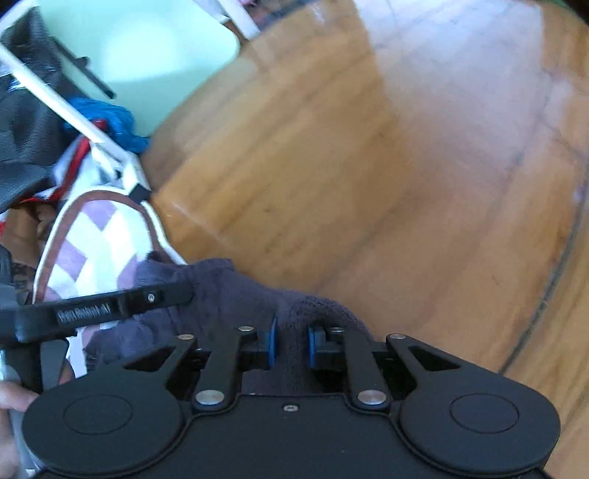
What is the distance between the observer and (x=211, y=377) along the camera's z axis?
66 mm

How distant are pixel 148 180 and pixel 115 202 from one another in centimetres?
7.7

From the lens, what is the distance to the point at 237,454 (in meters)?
0.04

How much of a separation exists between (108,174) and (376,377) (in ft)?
1.79

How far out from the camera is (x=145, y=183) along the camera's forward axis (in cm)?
41.9

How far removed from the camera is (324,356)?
3.70 inches

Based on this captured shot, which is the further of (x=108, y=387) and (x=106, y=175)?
(x=106, y=175)

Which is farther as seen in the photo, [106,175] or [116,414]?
[106,175]

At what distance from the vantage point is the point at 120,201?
39.8 centimetres

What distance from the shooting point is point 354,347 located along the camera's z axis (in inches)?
3.31

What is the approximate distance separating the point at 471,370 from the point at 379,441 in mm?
39

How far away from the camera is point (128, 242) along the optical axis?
361mm

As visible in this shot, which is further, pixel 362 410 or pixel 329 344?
pixel 329 344

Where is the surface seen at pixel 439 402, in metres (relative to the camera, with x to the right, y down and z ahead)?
(0.035, 0.035, 0.051)

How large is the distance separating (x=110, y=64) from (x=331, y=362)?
0.73 m

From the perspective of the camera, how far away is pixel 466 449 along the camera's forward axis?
34 millimetres

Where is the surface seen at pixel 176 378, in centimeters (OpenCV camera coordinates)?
(-3.2, 3.5, 6.7)

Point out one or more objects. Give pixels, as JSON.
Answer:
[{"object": "pale green panel", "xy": [147, 48]}]
